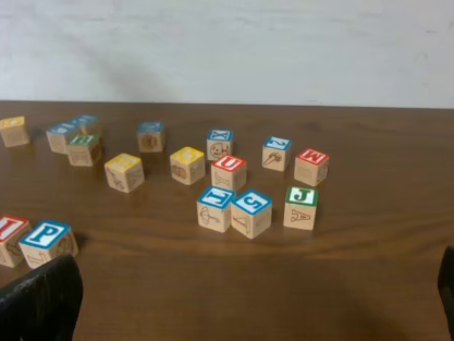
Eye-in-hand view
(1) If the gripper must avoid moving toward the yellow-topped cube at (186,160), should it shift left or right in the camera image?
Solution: right
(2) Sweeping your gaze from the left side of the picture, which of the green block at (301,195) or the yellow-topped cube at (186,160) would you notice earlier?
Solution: the yellow-topped cube
